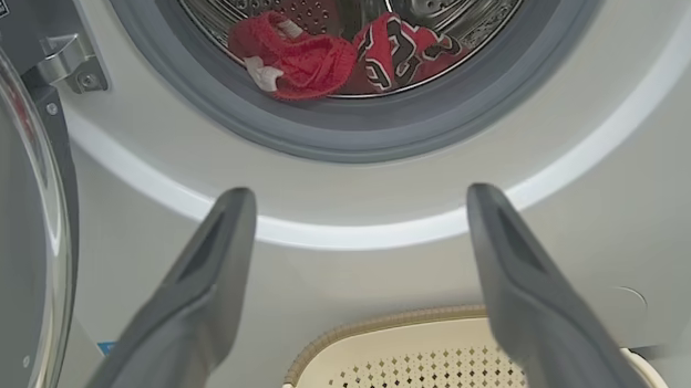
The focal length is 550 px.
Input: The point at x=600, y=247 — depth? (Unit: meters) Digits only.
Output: 0.449
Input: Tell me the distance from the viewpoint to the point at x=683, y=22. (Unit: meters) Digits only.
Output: 0.335
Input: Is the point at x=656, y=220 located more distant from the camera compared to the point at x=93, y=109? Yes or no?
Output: Yes.
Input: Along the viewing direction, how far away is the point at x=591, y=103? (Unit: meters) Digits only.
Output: 0.377
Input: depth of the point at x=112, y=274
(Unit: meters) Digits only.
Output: 0.444
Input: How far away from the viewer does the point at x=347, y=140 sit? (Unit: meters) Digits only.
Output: 0.394
